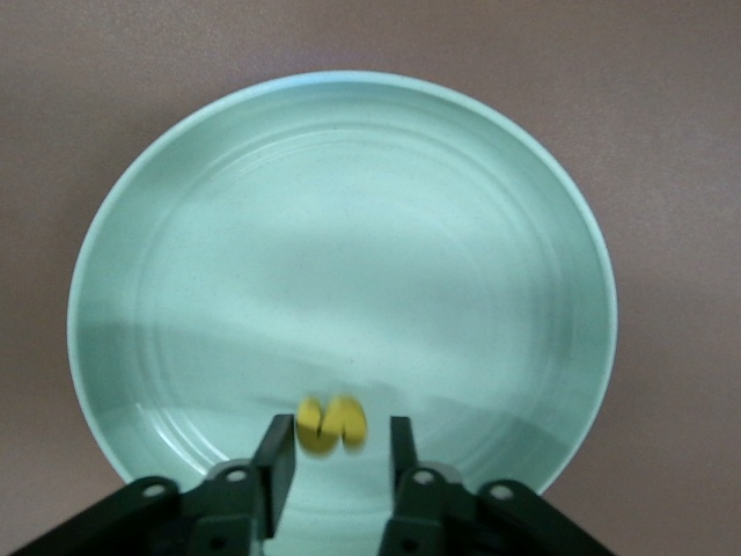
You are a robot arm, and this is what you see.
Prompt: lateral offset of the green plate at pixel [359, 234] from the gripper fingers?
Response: right by 0.006 metres

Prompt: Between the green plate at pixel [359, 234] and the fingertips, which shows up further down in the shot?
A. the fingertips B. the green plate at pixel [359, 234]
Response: A

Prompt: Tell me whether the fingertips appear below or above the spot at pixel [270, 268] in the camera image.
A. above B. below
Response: B

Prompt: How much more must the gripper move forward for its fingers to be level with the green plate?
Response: 0.018 metres

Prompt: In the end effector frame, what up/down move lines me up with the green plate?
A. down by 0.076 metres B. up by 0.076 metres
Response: B

